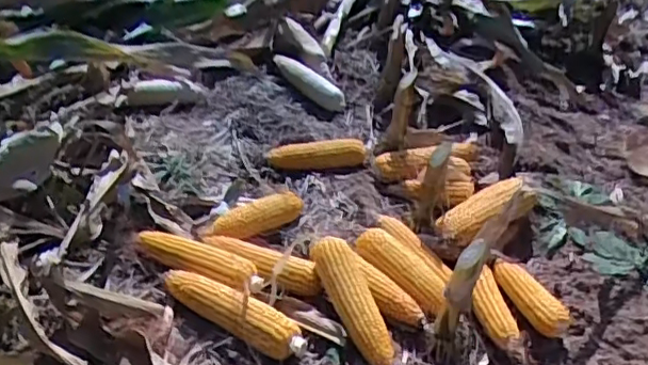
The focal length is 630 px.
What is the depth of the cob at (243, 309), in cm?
92.3
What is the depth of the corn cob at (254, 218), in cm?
108.6
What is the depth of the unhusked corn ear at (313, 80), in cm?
155.1
